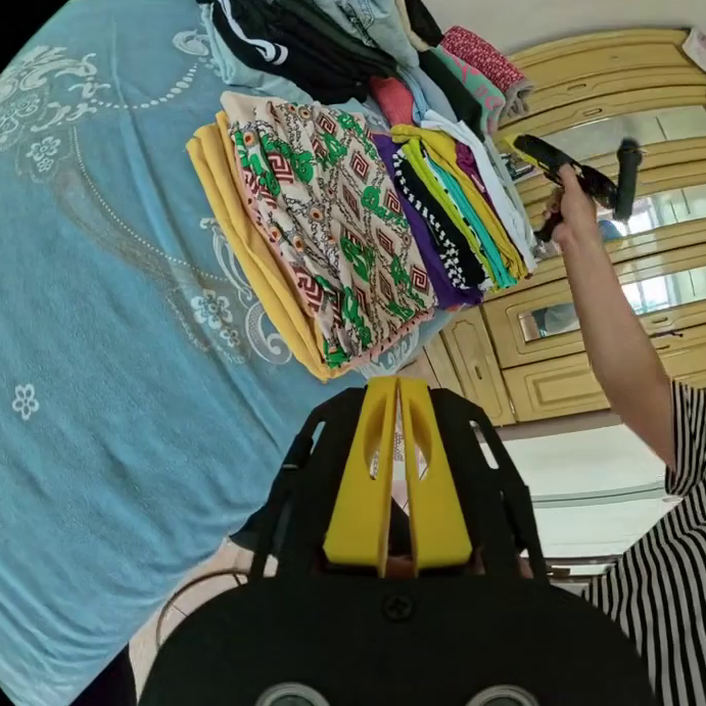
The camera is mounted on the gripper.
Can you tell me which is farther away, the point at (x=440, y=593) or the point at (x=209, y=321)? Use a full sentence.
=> Between the point at (x=440, y=593) and the point at (x=209, y=321), the greater distance from the camera belongs to the point at (x=209, y=321).
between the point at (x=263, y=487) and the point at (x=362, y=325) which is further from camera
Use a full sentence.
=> Ranking the point at (x=263, y=487) and the point at (x=362, y=325) by depth, the farther comes out as the point at (x=362, y=325).
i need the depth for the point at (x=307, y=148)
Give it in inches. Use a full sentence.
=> The image puts the point at (x=307, y=148) at a depth of 17.9 inches.
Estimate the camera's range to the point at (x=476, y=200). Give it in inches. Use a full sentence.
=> The point at (x=476, y=200) appears at a camera distance of 25.3 inches.
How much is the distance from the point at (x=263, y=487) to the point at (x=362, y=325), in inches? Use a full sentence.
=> In the real scene, the point at (x=263, y=487) and the point at (x=362, y=325) are separated by 10.6 inches, point to point.
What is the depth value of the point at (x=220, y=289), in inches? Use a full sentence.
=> The point at (x=220, y=289) sits 14.7 inches from the camera.
